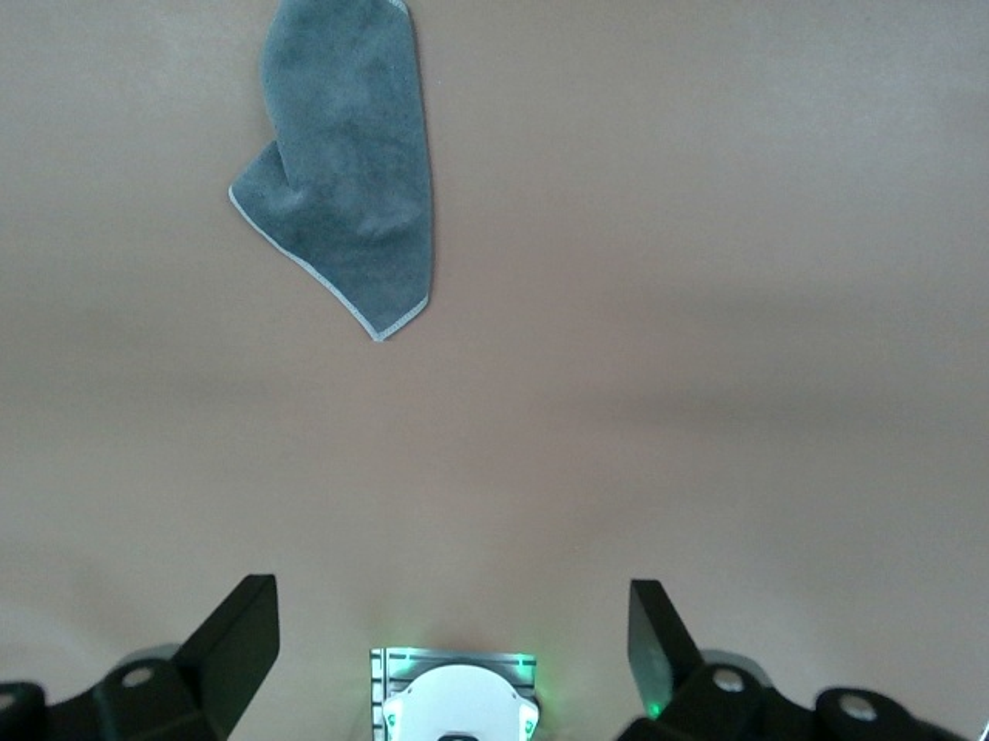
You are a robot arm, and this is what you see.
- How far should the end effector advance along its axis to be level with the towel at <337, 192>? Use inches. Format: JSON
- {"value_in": 14.0}
